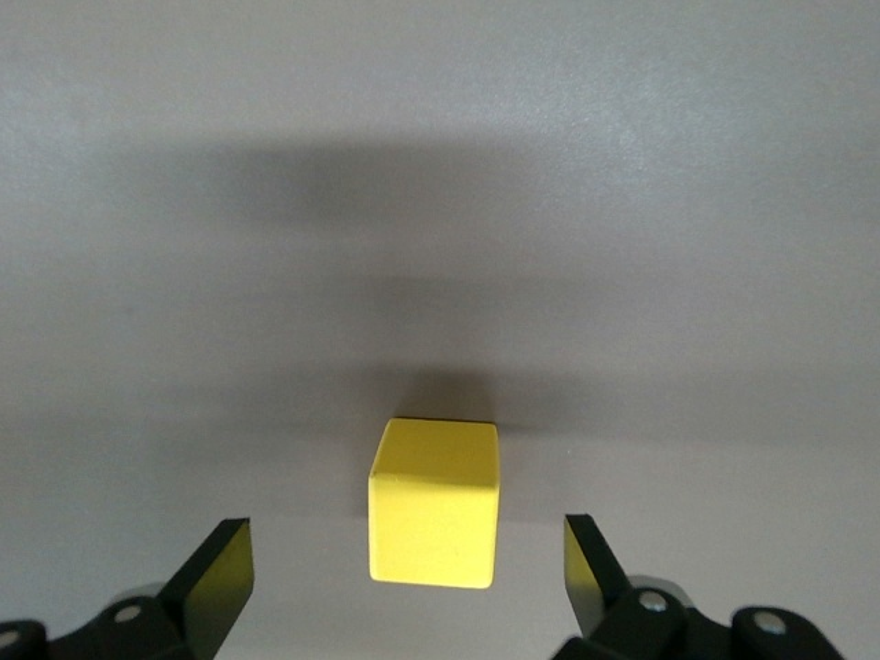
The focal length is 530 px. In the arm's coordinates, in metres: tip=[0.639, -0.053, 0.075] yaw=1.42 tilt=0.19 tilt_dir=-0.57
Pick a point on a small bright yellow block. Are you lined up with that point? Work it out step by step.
Small bright yellow block: pixel (435, 484)
Spot straight below the gripper: (428, 426)
Error right in the picture ≈ 0.005 m
Error up in the picture ≈ -0.007 m
Picture right, in the arm's axes = (cos(yaw), sin(yaw)) = (cos(1.42), sin(1.42)) = (0.150, 0.989)
Picture up, in the arm's axes = (-sin(yaw), cos(yaw)) = (-0.989, 0.150)
Move = error right × picture right + error up × picture up = 0.005 × (0.150, 0.989) + (-0.007) × (-0.989, 0.150) = (0.008, 0.004) m
Target = tip + move = (0.639, -0.053) + (0.008, 0.004) = (0.647, -0.049) m
Length of the move = √(0.008² + 0.004²) = 0.009 m
Lined up (within 0.02 m)? 0.009 < 0.02, so yes
